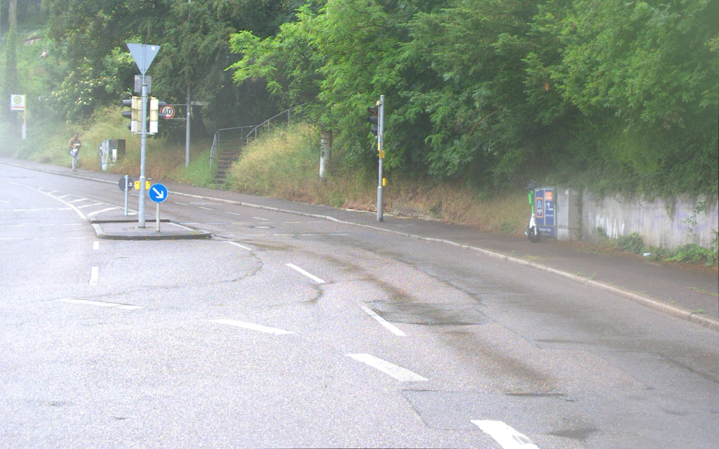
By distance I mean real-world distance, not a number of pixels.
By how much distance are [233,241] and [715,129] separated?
10.6 metres

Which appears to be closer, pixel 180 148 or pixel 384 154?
pixel 384 154

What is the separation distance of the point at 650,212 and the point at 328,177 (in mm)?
19111

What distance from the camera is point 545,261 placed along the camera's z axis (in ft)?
72.3

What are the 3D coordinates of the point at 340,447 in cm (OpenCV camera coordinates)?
(-10, 135, 767)

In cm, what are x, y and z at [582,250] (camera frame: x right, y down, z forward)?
(433, 58, 2467)

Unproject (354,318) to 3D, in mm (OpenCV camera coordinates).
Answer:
(-35, 1104, 14453)

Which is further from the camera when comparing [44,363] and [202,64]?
[202,64]

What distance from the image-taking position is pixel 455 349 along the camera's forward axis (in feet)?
39.9

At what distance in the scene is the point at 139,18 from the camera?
2118 inches

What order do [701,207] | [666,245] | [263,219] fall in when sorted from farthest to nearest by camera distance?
[263,219]
[666,245]
[701,207]

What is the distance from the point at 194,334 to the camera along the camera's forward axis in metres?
12.9

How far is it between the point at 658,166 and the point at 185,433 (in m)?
16.3

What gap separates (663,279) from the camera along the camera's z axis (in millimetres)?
18748

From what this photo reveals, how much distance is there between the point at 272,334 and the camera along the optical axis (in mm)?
12992

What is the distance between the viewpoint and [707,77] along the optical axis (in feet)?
62.7

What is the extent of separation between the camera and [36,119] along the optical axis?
76778 mm

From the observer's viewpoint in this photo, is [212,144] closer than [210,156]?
No

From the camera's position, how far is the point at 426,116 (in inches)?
1334

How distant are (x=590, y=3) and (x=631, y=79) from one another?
3.33 m

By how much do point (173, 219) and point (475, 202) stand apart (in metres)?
7.88

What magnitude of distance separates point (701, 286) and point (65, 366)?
9.91 metres

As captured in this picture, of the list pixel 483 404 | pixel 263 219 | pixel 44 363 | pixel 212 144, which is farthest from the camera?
pixel 212 144
